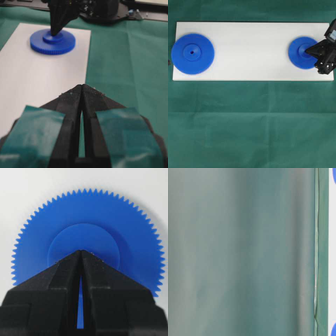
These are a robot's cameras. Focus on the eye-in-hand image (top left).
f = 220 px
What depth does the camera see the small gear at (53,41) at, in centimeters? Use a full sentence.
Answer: In this image, the depth of the small gear at (53,41) is roughly 58.2cm.
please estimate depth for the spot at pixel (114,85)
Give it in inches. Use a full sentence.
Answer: The camera is separated from the spot at pixel (114,85) by 19.5in.
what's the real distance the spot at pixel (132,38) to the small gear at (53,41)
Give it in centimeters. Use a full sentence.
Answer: distance from the spot at pixel (132,38) to the small gear at (53,41) is roughly 25.2cm
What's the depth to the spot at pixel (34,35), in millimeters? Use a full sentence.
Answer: The z-distance from the camera to the spot at pixel (34,35) is 611mm.
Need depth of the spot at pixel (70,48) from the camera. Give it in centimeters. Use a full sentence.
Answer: The spot at pixel (70,48) has a depth from the camera of 58.7cm.
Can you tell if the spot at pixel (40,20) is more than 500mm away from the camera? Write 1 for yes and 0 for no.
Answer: 1
